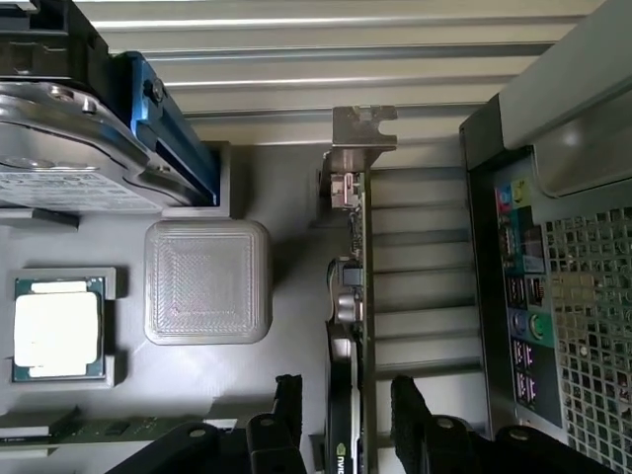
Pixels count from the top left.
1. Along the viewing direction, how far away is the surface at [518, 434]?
9.3 cm
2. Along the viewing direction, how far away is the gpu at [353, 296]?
15.7 cm
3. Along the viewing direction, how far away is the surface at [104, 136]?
10.1 cm
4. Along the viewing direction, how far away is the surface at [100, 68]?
8.9 cm
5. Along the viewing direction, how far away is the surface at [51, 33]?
8.0 cm
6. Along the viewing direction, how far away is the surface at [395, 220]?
24.0 cm
